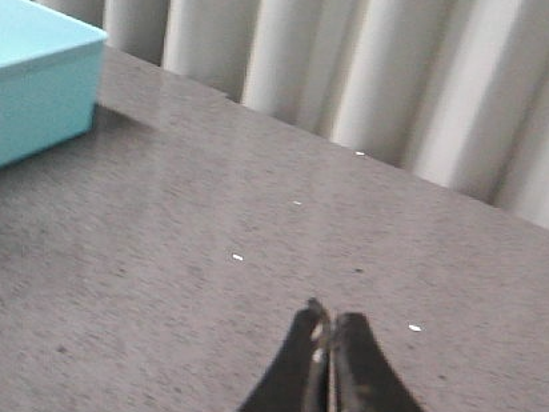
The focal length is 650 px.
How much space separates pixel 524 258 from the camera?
0.617 metres

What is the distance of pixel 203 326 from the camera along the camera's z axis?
0.473 m

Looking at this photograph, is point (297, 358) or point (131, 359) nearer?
point (297, 358)

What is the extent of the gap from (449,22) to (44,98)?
40.2cm

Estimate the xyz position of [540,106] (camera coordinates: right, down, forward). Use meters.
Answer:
(0.280, -0.105, 0.663)

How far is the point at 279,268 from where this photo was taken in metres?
0.540

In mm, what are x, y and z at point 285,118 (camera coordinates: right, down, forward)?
(14, -107, 789)

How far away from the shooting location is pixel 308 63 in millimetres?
755

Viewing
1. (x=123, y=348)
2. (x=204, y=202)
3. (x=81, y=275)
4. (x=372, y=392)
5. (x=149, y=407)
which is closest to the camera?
(x=372, y=392)

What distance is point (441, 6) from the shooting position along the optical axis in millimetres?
657

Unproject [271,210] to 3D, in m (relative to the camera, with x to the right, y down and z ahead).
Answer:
(-0.003, 0.004, 0.612)

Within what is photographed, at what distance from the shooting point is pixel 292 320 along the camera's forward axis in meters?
0.488

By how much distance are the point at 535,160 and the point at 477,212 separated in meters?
0.090

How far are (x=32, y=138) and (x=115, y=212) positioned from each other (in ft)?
0.360

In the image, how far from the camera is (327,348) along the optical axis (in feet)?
0.318

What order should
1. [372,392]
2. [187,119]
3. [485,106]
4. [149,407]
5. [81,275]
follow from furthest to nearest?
[187,119] → [485,106] → [81,275] → [149,407] → [372,392]

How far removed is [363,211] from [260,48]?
0.799ft

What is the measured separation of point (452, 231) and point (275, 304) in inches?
8.86

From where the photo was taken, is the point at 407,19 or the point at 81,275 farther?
the point at 407,19

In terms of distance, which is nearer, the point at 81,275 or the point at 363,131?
the point at 81,275

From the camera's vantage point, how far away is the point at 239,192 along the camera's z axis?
626 millimetres

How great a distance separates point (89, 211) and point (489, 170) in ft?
1.364

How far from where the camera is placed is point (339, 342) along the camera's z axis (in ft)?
0.324
